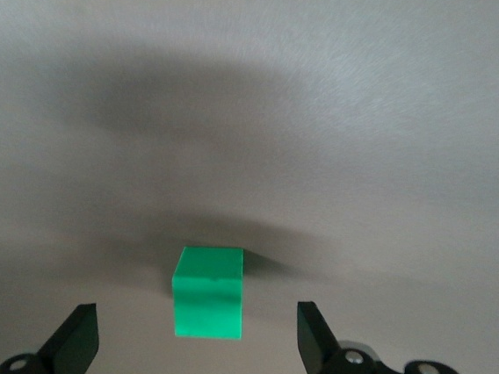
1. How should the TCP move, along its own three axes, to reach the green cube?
Right: 0.6 centimeters / up: 1.5 centimeters / forward: 0.6 centimeters
